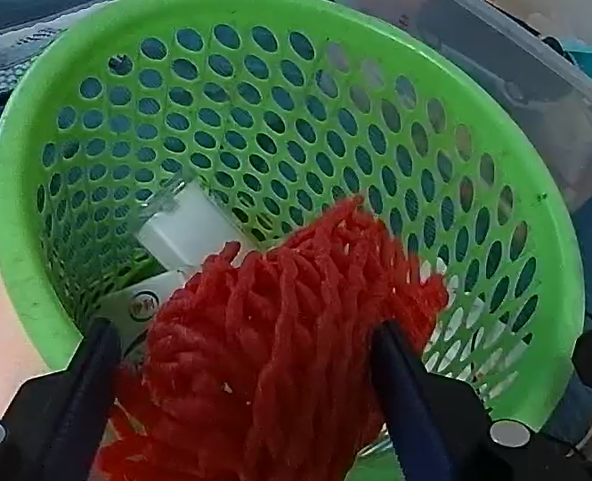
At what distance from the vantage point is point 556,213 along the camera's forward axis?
265 mm

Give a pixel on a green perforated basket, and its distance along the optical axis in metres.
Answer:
(288, 14), 0.295 metres

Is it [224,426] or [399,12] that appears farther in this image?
[399,12]

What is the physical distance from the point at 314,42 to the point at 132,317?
0.193 meters

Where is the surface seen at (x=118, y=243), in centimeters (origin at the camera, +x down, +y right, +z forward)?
(0.3, -11.8, 35.5)

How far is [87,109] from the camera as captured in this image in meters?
0.245

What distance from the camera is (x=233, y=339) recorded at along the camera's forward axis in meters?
0.101

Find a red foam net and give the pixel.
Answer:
(271,388)

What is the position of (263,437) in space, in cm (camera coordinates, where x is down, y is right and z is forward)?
(3.7, -0.5, 9.7)

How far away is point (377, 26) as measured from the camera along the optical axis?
303 mm

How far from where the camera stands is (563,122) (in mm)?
504

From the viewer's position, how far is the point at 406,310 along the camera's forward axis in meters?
0.137

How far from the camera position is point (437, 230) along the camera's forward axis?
1.118 feet

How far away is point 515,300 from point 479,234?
5.5 cm

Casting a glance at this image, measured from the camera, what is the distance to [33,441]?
0.248ft

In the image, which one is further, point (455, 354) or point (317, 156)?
point (317, 156)

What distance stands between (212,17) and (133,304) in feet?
0.548

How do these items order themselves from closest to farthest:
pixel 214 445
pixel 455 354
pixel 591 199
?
pixel 214 445 < pixel 455 354 < pixel 591 199

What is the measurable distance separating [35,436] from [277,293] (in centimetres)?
5.4
